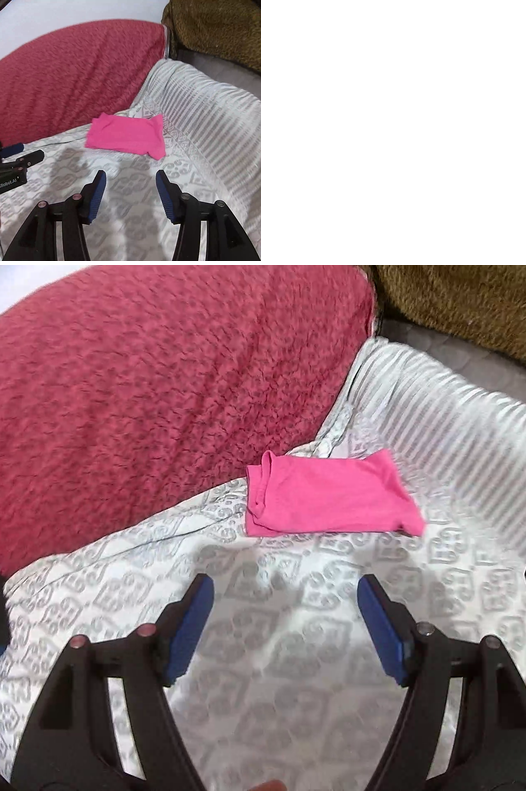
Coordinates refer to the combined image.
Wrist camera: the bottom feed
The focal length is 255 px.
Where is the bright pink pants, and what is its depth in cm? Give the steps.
Position in the image: (325, 497)
Endpoints: (246, 493), (408, 492)
Size in pixels = √((408 - 246)² + (493 - 492)²) = 162 px
Real size ≈ 27.6 cm
Distance = focal length · real size / size in pixels = 255 · 27.6 / 162 = 43.4 cm
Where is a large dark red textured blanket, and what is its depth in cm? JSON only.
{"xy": [150, 377], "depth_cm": 30.1}
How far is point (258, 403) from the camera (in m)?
0.426
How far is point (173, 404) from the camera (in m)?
0.344
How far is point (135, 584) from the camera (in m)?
0.335
